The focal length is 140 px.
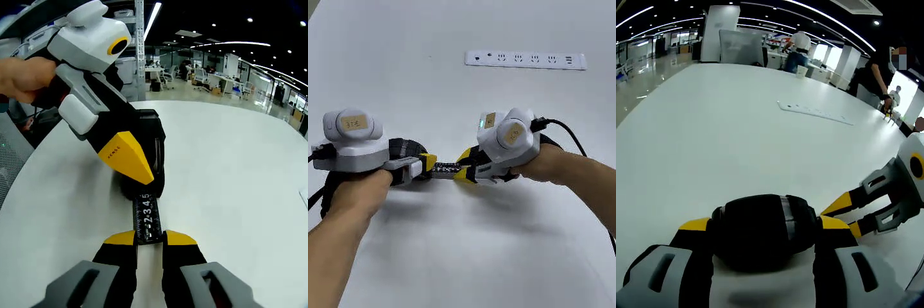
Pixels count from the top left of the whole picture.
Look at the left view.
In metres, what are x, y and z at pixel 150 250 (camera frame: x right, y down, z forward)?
(-0.003, 0.091, 0.106)

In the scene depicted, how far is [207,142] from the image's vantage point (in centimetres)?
25.7

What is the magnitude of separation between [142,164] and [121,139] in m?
0.027

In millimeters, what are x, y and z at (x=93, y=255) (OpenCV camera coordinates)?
(-59, 98, 97)

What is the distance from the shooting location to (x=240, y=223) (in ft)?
0.400

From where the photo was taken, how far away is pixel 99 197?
154mm

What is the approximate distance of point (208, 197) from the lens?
15.5cm

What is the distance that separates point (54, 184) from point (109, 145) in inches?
5.71

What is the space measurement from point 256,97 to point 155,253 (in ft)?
18.714

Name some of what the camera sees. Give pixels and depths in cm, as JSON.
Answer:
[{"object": "blade", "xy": [147, 217], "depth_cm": 11.6}]

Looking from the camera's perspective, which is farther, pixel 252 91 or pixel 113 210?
pixel 252 91

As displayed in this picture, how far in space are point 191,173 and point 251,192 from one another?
10.0cm

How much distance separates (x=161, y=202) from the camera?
0.152m

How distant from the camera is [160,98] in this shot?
307.6 cm

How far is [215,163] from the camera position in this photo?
8.15 inches

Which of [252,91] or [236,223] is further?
[252,91]

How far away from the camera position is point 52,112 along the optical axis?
90.0 centimetres

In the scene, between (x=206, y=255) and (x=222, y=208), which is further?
(x=222, y=208)
